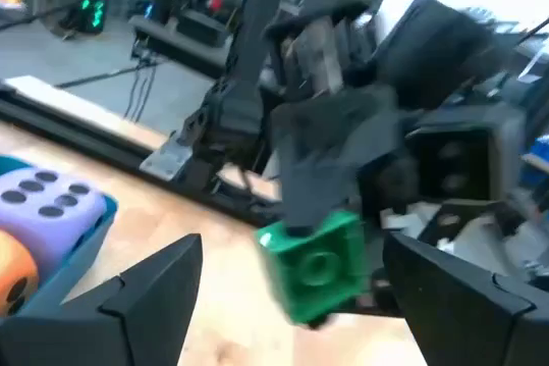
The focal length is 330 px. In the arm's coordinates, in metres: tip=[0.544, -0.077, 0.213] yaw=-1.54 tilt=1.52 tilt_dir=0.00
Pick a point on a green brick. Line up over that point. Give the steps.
Green brick: at (315, 267)
Going straight down, the gripper lands at: (277, 267)
Offset right in the image ≈ 0.014 m
Offset up in the image ≈ 0.006 m
Image right, in the arm's axes = (cos(yaw), sin(yaw)) = (cos(-1.54), sin(-1.54)) = (0.031, -1.000)
Image up, in the arm's axes = (-sin(yaw), cos(yaw)) = (1.000, 0.031)
Move = offset right × image right + offset up × image up = 0.014 × (0.031, -1.000) + 0.006 × (1.000, 0.031) = (0.006, -0.014) m
New position = tip + move = (0.544, -0.077) + (0.006, -0.014) = (0.550, -0.091) m
Length of the move = √(0.006² + (-0.014)²) = 0.015 m
Lined up to begin with (within 0.02 m)? 0.015 < 0.02, so yes
